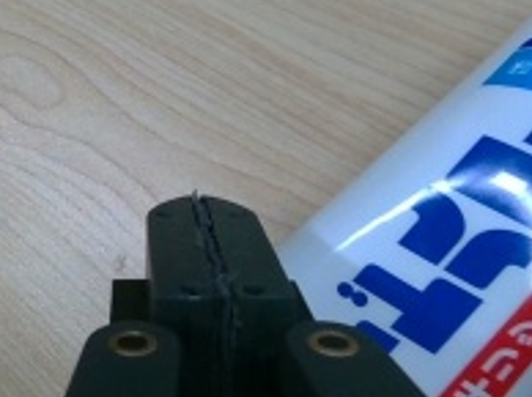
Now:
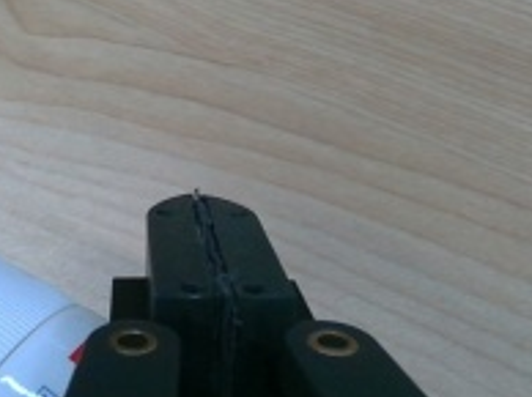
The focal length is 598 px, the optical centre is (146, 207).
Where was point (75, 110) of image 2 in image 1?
out of view
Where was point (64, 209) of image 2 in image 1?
out of view
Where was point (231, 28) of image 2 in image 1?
out of view
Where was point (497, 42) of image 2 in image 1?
out of view
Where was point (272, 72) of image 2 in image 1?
out of view
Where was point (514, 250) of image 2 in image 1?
out of view
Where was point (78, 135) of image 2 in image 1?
out of view
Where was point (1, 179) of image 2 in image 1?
out of view
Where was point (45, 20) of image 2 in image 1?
out of view
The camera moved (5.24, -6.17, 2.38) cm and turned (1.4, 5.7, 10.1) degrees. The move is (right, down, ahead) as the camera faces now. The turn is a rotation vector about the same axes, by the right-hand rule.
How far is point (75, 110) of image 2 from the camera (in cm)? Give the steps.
Match in image 1: out of view, so can't triangulate
Depth by eye ≈ 15.5 cm
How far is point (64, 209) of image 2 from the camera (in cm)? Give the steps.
Match in image 1: out of view, so can't triangulate
Depth by eye ≈ 14.2 cm
